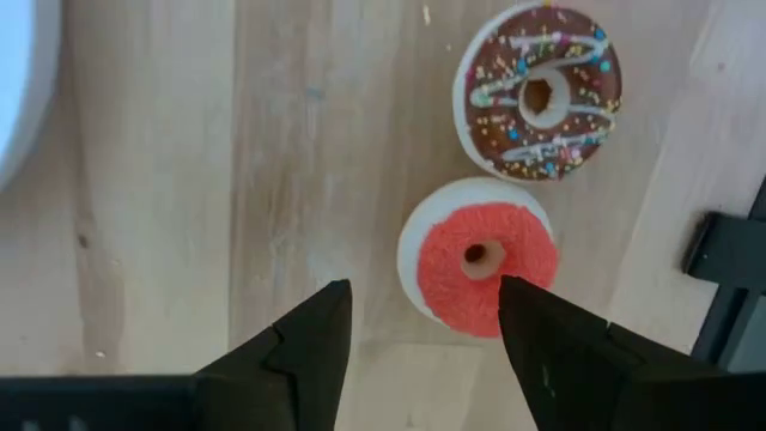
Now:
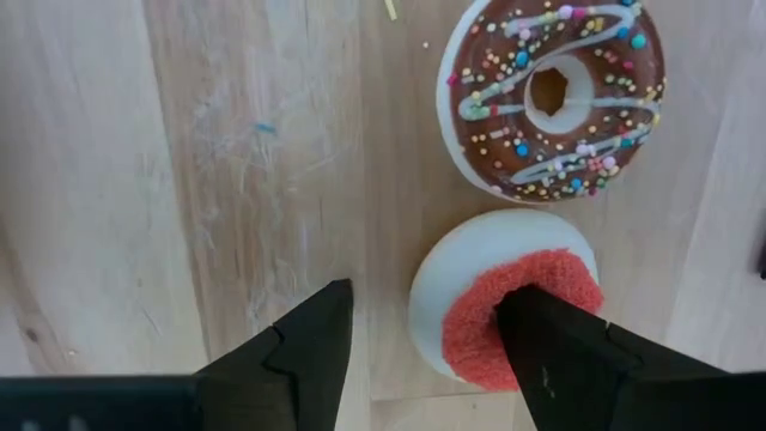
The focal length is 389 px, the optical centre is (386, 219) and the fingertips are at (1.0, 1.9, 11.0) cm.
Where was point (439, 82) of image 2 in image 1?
[458, 74]
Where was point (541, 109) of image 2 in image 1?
[530, 107]
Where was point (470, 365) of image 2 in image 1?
[448, 309]
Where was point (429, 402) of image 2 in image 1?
[409, 347]
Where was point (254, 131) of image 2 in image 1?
[304, 94]
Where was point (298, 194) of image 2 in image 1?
[330, 151]
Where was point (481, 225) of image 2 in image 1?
[472, 190]
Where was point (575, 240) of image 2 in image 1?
[541, 214]
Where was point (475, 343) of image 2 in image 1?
[454, 289]
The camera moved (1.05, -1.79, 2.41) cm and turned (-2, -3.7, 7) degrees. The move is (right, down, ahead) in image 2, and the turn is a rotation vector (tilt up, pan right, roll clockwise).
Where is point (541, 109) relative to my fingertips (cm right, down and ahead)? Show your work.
In image 1: (530, 107)
Lens distortion: small
Corrected for the turn = (530, 107) rotated by (2, 3.7, -7) degrees = (545, 70)
Shift in y = 70 - 109 = -39 px
Pixels from centre = 70 - 219 = -149 px
Depth = (focal length * move down - pixels from centre * move ahead) / shift = (389 * (-1.79) - (-149) * 2.41) / (-39) = (-696.31 - (-359.09)) / (-39) = -337.22 / (-39) = 8.6 cm
Right of the camera = (x - centre x) * depth / focal length = (541 - 386) * 8.6 / 389 = 3.4 cm
Down from the camera = (y - centre y) * depth / focal length = (109 - 219) * 8.6 / 389 = -2.4 cm
Offset = (right, down, depth) - fingertips = (3.4, -2.4, 8.6) - (1.0, 1.9, 11.0) = (2.4, -4.3, -2.4) cm
Is that point where the fingertips would close? no
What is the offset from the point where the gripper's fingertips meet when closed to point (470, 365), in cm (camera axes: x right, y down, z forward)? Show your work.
In image 1: (448, 309)
Lens distortion: small
Corrected for the turn = (448, 309) rotated by (2, 3.7, -7) degrees = (483, 286)
Shift in y = 286 - 365 = -79 px
Pixels from centre = 286 - 219 = 67 px
Depth = (focal length * move down - pixels from centre * move ahead) / shift = (389 * (-1.79) - 67 * 2.41) / (-79) = (-696.31 - 161.47) / (-79) = -857.78 / (-79) = 10.9 cm
Right of the camera = (x - centre x) * depth / focal length = (470 - 386) * 10.9 / 389 = 2.4 cm
Down from the camera = (y - centre y) * depth / focal length = (365 - 219) * 10.9 / 389 = 4.1 cm
Offset = (right, down, depth) - fingertips = (2.4, 4.1, 10.9) - (1.0, 1.9, 11.0) = (1.4, 2.2, -0.1) cm
Is that point where the fingertips would close? no
